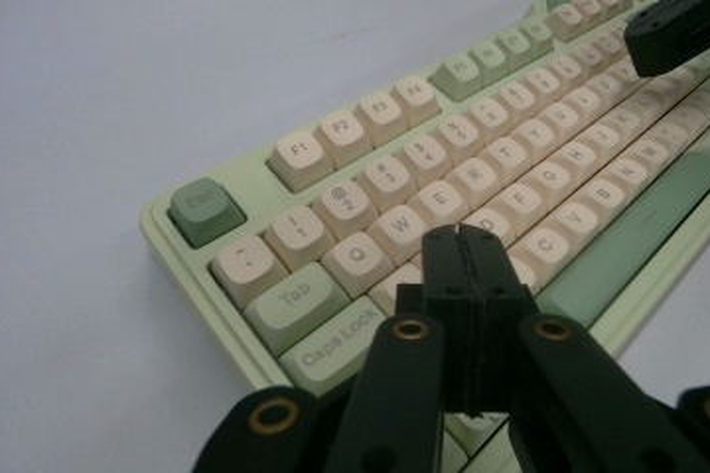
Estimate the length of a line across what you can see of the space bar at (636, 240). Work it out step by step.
Actual size ≈ 1.7 cm
Edges: (616, 220), (651, 255)
Size in pixels = √((651 − 616)² + (255 − 220)²) = 49 px
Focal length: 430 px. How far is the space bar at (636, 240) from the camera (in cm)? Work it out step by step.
Depth = focal length × actual size / size in pixels = 430 × 1.7 / 49 = 14.9 cm
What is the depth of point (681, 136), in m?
0.19
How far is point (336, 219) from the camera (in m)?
0.14
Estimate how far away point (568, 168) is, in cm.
17.3
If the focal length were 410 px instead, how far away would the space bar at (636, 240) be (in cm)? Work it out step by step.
Depth = focal length × actual size / size in pixels = 410 × 1.7 / 49 = 14.2 cm
